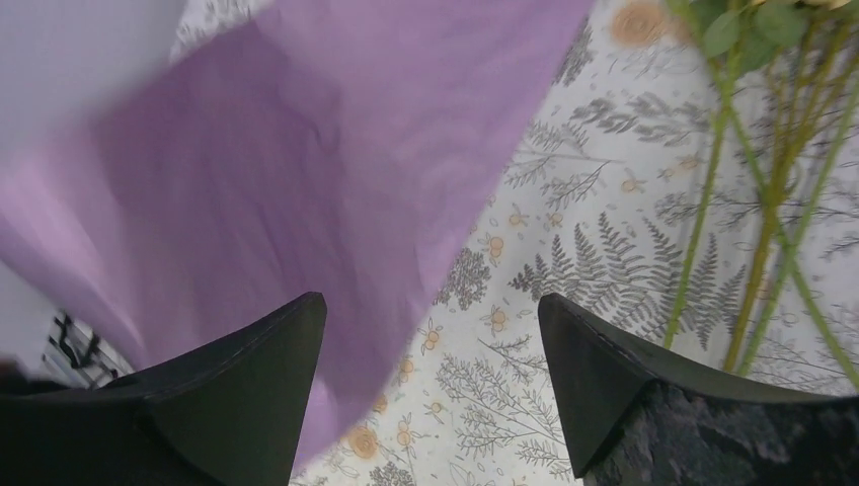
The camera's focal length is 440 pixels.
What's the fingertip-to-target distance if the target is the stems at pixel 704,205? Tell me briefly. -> Around 0.244 m to the stems at pixel 704,205.
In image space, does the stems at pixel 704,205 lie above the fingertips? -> Yes.
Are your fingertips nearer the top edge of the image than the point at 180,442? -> Yes.
